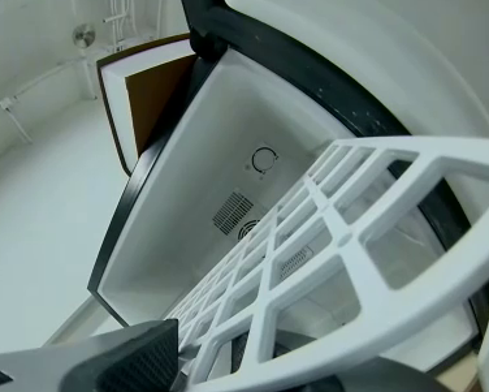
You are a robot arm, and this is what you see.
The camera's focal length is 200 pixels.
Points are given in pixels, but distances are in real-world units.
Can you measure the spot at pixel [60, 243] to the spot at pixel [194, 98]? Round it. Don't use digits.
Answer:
One hundred forty-two centimetres.
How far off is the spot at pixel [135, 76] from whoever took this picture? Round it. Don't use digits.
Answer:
Twelve centimetres.
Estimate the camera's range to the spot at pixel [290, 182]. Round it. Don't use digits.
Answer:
Thirty-five centimetres.
